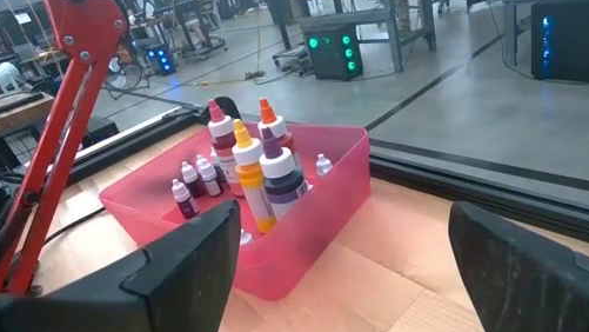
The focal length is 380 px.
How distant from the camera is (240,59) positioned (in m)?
3.756

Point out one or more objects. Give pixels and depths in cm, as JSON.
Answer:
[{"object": "pink tray", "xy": [314, 216], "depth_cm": 31.6}]

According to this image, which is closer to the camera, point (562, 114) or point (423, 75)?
point (562, 114)

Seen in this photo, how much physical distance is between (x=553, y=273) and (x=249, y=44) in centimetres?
402.1

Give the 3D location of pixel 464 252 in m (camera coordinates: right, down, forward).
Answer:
(0.044, 0.022, 0.096)

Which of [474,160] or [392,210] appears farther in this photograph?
[474,160]

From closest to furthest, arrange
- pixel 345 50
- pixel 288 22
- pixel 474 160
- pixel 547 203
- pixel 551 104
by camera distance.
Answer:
pixel 547 203, pixel 474 160, pixel 551 104, pixel 345 50, pixel 288 22

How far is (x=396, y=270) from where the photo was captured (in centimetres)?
30.3

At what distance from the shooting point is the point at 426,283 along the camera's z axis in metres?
0.284

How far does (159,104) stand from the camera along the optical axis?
3.216m

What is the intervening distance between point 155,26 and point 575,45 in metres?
3.550

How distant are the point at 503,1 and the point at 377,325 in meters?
2.743

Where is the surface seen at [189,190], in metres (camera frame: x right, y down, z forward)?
(-0.132, 0.030, 0.491)

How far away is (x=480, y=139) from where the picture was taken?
1854mm

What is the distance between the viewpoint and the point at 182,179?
488 millimetres

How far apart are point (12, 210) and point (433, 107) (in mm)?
2323

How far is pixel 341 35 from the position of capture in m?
2.856

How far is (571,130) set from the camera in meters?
1.710
